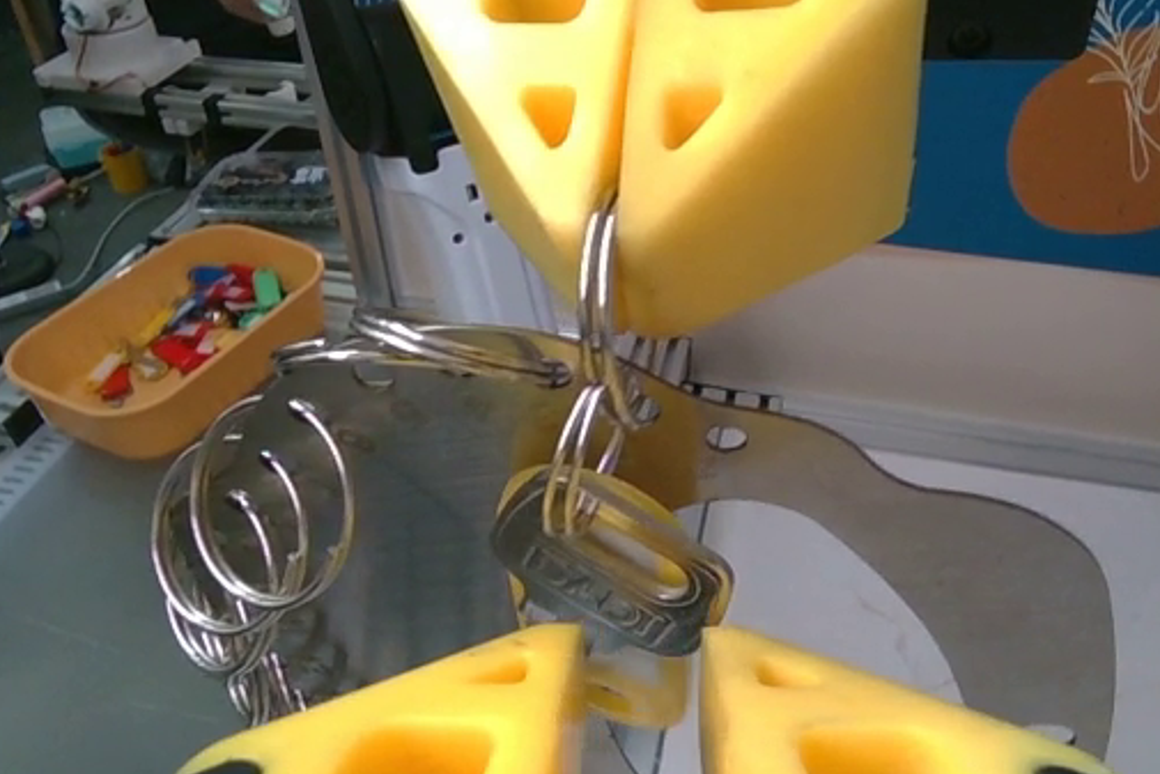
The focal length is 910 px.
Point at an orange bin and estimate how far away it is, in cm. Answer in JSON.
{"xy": [51, 361], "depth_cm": 73.1}
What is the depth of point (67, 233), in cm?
244.7
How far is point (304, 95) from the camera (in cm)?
118.8
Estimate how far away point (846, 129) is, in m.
0.079
